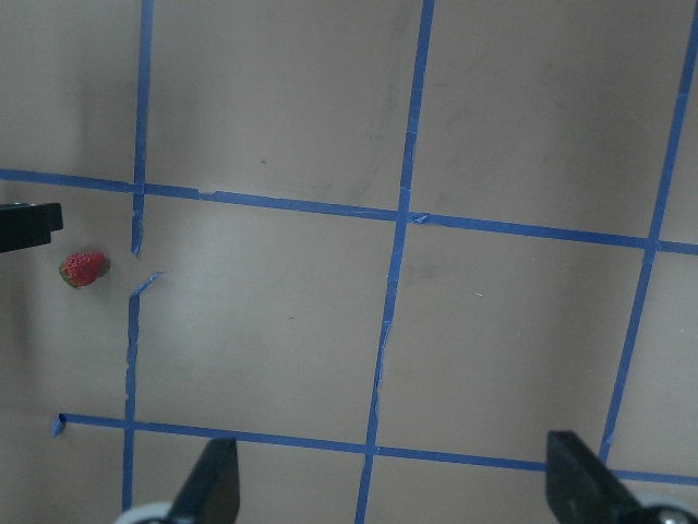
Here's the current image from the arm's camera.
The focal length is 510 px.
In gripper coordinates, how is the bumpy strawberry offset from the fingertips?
25.7 centimeters left, 2.3 centimeters up and 29.5 centimeters forward
